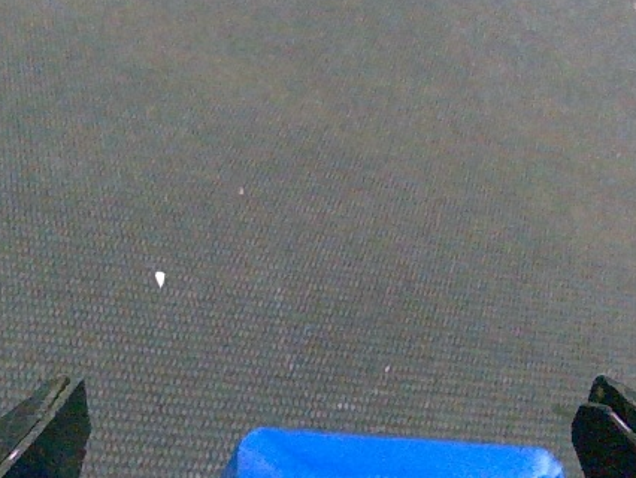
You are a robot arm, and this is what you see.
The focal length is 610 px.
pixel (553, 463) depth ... 9.1 cm
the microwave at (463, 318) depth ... not visible
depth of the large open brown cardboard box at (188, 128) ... large open brown cardboard box not found
